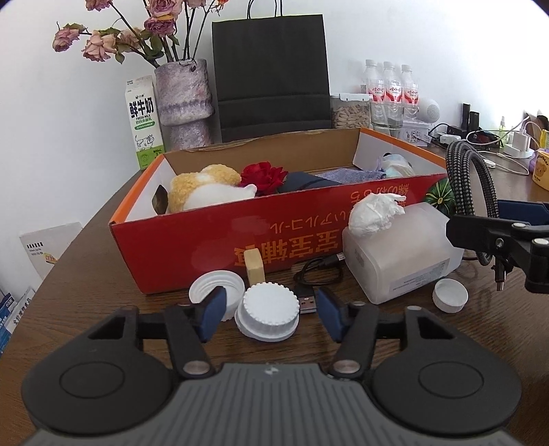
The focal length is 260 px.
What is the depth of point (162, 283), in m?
0.193
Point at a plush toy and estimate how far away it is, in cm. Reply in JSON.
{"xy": [202, 189], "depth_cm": 25.3}
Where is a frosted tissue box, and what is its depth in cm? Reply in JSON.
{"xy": [401, 254], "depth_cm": 15.7}
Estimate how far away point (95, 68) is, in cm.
49.2
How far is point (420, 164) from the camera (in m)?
0.271
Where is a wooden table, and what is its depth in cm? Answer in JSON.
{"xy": [86, 261], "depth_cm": 25.2}
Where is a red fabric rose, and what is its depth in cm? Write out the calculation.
Pixel: (263, 177)
Opposite edges: (243, 169), (281, 186)
Span in pixels = √((281 − 243)² + (186 − 169)²) = 42 px
Actual span ≈ 4.7 cm
Depth = focal length × actual span / span in pixels = 260 × 4.7 / 42 = 29.1 cm
